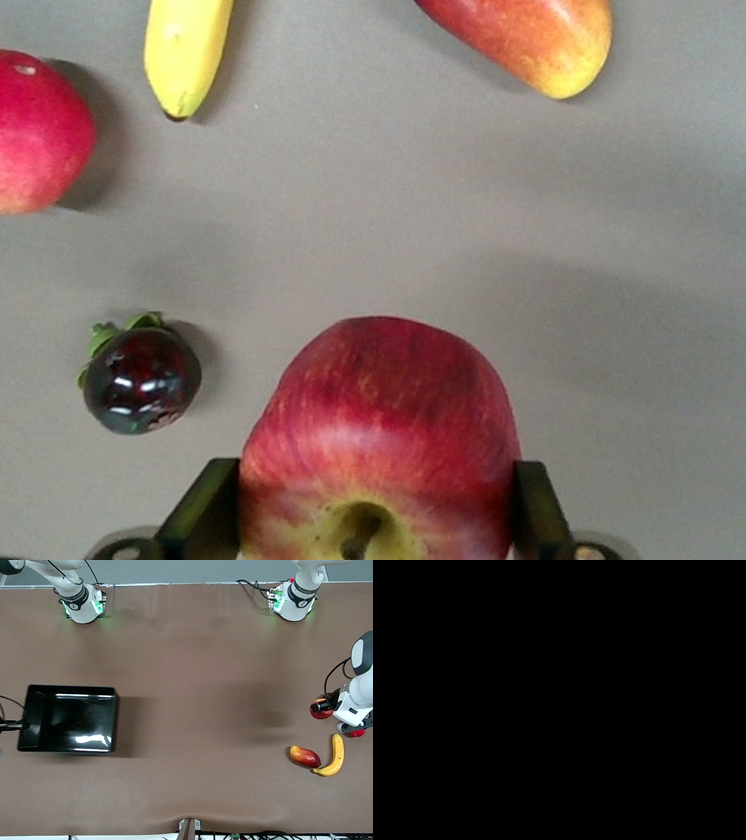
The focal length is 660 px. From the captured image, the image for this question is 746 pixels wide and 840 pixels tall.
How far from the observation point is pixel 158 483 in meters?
0.431

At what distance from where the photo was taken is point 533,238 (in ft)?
1.157

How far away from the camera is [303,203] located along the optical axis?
1.194 feet

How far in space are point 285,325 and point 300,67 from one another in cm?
14.5

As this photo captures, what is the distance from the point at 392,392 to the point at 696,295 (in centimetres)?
27.5

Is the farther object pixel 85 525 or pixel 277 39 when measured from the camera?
pixel 85 525

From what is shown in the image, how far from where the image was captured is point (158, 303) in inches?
15.48

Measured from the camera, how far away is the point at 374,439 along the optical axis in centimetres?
13.2

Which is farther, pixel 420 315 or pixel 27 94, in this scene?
pixel 420 315

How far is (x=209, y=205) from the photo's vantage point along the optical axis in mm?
371

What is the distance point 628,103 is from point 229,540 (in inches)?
11.08

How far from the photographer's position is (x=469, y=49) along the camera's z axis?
328 mm

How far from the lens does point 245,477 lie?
0.476 feet

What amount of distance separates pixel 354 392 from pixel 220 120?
0.256 m

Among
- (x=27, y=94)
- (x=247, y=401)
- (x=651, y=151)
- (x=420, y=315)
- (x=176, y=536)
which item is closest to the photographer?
(x=176, y=536)

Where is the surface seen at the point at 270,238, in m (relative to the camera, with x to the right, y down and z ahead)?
(-0.057, -0.024, 0.372)

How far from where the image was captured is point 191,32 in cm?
31.2

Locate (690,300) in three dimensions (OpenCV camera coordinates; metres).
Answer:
(0.176, 0.011, 0.351)

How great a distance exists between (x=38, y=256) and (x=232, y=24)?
0.178 m

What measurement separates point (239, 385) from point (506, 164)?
8.04 inches

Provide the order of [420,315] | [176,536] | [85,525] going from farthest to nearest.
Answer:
[85,525], [420,315], [176,536]

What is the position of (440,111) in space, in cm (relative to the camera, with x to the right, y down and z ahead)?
(3.6, -8.8, 33.9)

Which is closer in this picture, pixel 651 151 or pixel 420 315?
pixel 651 151
